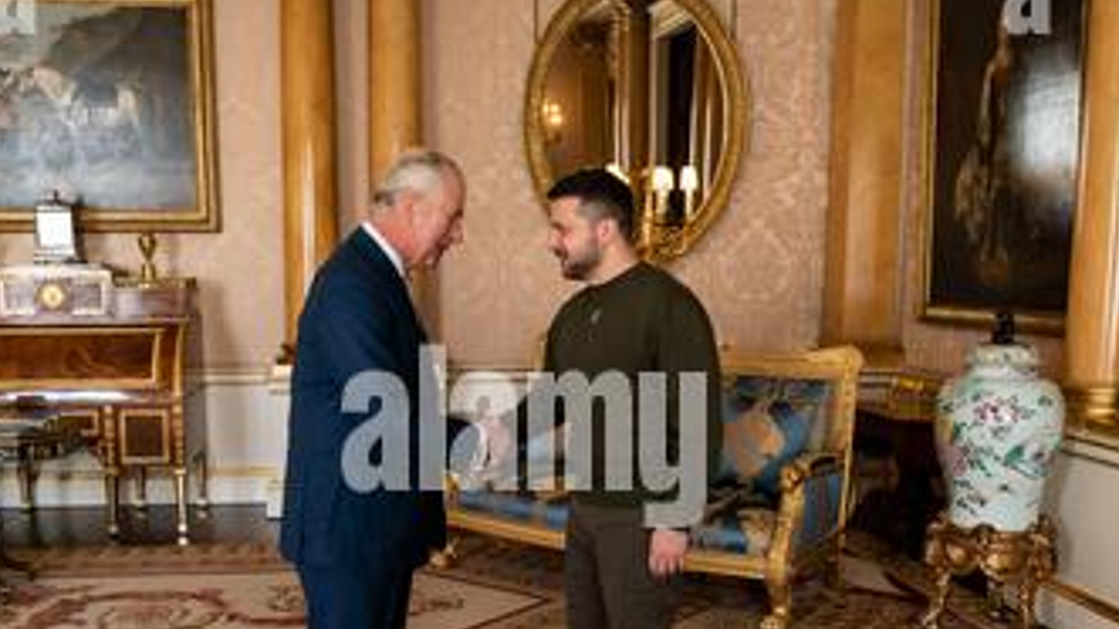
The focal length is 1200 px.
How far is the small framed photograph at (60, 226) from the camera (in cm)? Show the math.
Edge pixels: (56, 190), (57, 264)
Real size ≈ 40.7 cm
Size in the image = √((57 - 56)² + (264 - 190)²) = 74 px
Distance from the camera = focal length × real size / size in the image = 1200 × 40.7 / 74 = 660.0 cm
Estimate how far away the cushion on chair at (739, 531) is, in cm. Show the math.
Edge pixels: (696, 533), (772, 538)
Real size ≈ 30.0 cm
Size in the image = √((772 - 696)² + (538 - 533)²) = 76 px
Distance from the camera = focal length × real size / size in the image = 1200 × 30.0 / 76 = 473.7 cm
